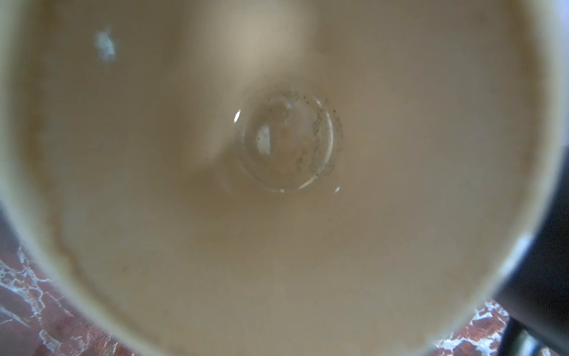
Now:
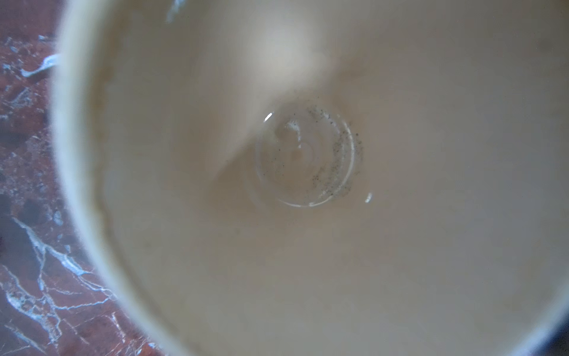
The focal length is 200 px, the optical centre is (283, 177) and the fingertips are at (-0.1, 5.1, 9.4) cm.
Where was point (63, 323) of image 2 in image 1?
[46, 296]
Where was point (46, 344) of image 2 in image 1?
[29, 317]
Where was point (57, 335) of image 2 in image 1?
[40, 308]
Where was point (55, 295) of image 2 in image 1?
[35, 268]
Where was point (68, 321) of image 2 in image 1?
[51, 294]
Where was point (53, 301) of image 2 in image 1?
[34, 274]
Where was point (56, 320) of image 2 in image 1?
[39, 293]
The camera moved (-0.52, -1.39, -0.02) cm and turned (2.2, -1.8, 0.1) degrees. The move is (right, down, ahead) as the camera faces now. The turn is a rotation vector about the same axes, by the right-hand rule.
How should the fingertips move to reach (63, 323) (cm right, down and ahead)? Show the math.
Match in image 1: (46, 296)
Lens distortion: small, but non-square pixels can throw off triangulation
Depth ≈ 13.6 cm
Right of the camera ≈ -15.0 cm
Down from the camera ≈ 9.3 cm
Offset = (right, down, depth) - fingertips = (-15.0, 9.3, 13.6) - (-0.1, 5.1, 9.4) = (-14.9, 4.2, 4.2) cm
Is that point where the fingertips would close? no
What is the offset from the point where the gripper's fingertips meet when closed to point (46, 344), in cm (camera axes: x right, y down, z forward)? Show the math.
Match in image 1: (29, 317)
Lens distortion: small, but non-square pixels can throw off triangulation
Depth ≈ 13.8 cm
Right of the camera ≈ -16.4 cm
Down from the camera ≈ 10.8 cm
Offset = (right, down, depth) - fingertips = (-16.4, 10.8, 13.8) - (-0.1, 5.1, 9.4) = (-16.3, 5.7, 4.4) cm
Is that point where the fingertips would close? no
